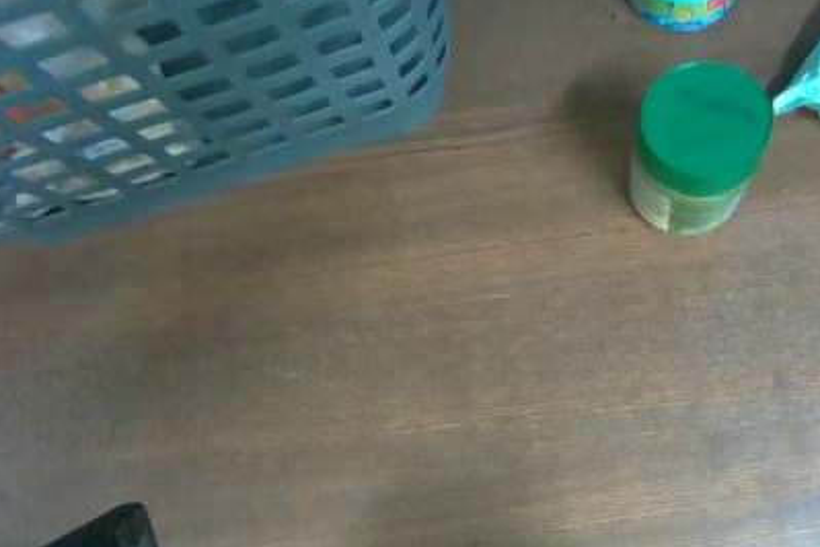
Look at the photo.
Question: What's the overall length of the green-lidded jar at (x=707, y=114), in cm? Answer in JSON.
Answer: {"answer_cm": 9.6}

